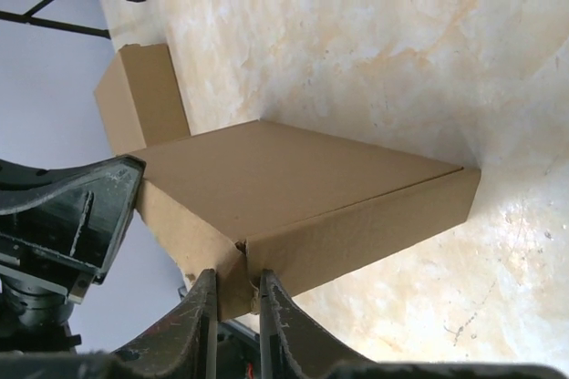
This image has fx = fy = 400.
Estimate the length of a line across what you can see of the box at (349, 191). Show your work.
True size ~ 15.6 cm
Edges: (158, 241), (454, 165)
Size in the image = sqrt((454 - 158)**2 + (241 - 165)**2) = 306 px
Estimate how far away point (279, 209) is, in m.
0.161
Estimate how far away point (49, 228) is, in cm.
25.1
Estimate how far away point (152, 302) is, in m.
0.829
